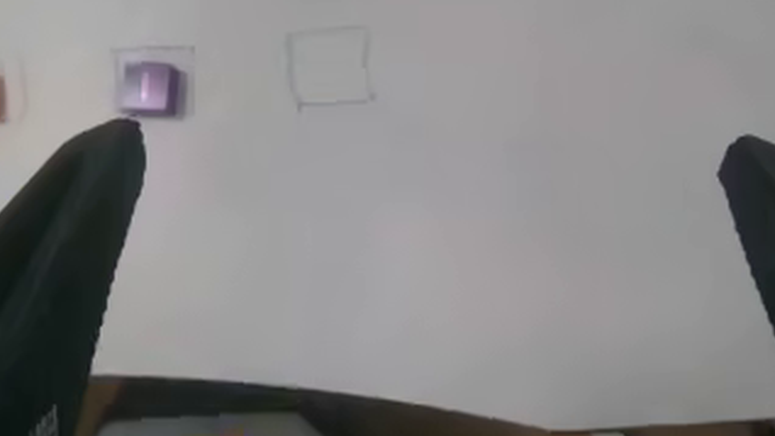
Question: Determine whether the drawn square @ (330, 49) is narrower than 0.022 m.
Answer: No.

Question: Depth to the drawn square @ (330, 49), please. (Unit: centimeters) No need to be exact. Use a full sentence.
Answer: Relative to the camera, the drawn square @ (330, 49) sits at a depth of 48 cm.

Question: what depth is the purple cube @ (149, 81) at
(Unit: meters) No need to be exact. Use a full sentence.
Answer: In camera coordinates, the purple cube @ (149, 81) has a depth of 0.49 m.

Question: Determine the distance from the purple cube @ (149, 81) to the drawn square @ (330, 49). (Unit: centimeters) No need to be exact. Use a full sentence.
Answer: The actual distance between the purple cube @ (149, 81) and the drawn square @ (330, 49) is close to 11 cm.

